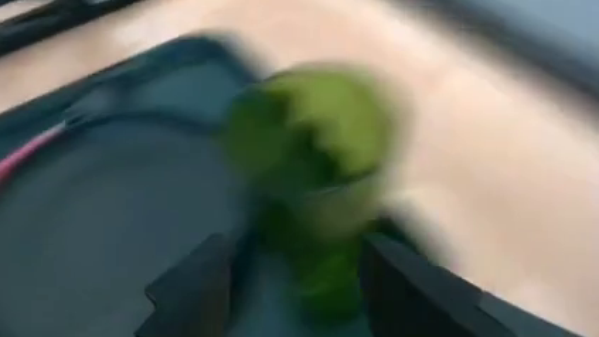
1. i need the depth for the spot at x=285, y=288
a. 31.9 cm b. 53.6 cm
a. 31.9 cm
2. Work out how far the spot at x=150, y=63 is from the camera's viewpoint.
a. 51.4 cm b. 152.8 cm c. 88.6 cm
a. 51.4 cm
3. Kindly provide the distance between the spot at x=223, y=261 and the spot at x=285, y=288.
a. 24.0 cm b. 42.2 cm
a. 24.0 cm
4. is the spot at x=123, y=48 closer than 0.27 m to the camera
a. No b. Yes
a. No
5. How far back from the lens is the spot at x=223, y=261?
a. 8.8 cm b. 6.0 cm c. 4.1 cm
a. 8.8 cm
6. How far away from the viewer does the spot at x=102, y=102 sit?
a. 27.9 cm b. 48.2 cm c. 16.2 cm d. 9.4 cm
b. 48.2 cm
